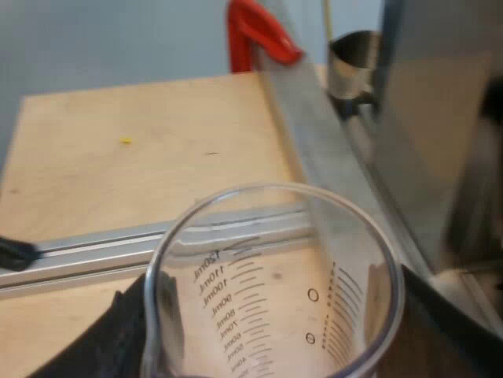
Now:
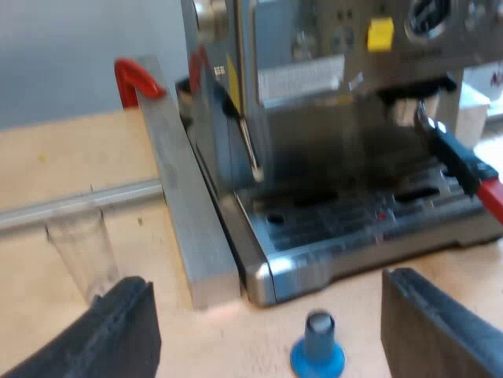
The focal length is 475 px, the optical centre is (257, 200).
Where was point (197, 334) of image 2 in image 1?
out of view
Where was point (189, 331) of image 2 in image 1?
out of view
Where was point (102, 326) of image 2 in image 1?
on the gripper
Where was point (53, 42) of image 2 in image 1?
out of view
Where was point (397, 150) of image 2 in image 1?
out of view
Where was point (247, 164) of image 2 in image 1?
out of view
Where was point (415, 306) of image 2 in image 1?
on the gripper
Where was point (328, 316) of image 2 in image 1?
out of view
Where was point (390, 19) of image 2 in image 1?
out of view
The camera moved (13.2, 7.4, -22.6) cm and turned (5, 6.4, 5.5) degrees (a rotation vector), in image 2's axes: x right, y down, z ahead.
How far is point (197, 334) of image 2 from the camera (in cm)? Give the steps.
Same point in image 1: out of view, so can't triangulate
Estimated depth ~ 47.6 cm
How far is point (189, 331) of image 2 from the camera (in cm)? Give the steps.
Same point in image 1: out of view, so can't triangulate
Estimated depth ~ 47.9 cm
